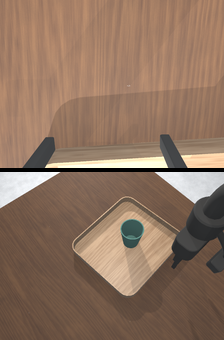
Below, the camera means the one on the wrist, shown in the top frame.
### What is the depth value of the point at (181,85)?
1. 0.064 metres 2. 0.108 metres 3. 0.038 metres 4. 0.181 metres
4

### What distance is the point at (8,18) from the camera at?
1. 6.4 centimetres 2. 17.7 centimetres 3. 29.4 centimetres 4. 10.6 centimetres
2

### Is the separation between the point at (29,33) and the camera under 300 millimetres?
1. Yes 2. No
1

